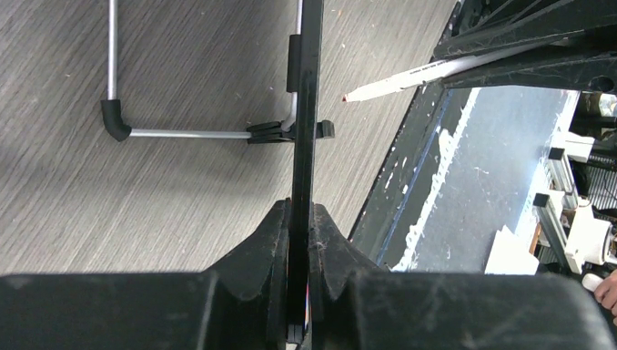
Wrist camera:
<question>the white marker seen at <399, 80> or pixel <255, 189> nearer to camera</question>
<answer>white marker seen at <399, 80></answer>
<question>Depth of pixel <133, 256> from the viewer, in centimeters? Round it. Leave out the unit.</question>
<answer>26</answer>
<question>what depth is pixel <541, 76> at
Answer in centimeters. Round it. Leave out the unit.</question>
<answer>20</answer>
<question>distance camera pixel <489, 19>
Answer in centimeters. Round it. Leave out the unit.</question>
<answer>23</answer>
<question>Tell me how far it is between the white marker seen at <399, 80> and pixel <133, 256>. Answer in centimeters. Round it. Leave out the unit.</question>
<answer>20</answer>
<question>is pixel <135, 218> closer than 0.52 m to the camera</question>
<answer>yes</answer>
